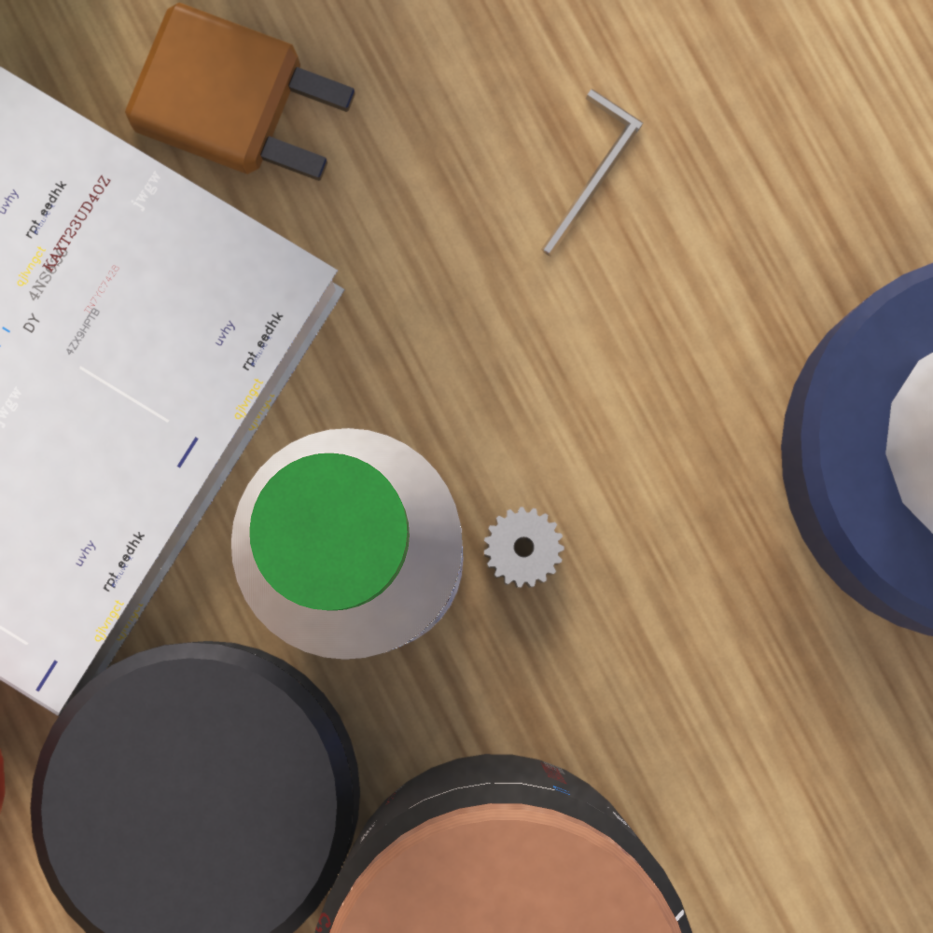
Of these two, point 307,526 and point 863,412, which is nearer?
point 307,526

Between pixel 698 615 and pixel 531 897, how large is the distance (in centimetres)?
13.4

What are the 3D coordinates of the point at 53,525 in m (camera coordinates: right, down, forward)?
(-0.112, 0.016, 0.426)

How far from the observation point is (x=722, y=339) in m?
0.458

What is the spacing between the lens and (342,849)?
413 millimetres

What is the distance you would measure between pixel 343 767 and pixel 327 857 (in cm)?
2.3

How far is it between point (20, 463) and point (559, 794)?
175 mm

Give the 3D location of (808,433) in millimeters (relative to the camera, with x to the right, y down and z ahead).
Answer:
(92, -9, 423)

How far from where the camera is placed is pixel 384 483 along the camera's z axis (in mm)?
301

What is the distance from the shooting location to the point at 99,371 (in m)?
0.431

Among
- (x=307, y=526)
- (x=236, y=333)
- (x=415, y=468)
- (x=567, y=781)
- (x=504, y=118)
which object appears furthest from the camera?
(x=504, y=118)

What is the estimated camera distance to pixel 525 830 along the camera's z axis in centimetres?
33.9

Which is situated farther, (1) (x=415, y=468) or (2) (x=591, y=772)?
(2) (x=591, y=772)

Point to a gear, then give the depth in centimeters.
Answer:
[530, 533], 43.7 centimeters

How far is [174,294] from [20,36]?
101 mm

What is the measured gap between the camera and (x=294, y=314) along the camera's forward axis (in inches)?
17.01

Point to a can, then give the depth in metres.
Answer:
(195, 795), 0.411 metres

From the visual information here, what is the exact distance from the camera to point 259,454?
1.493 ft

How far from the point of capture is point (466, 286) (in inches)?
18.10
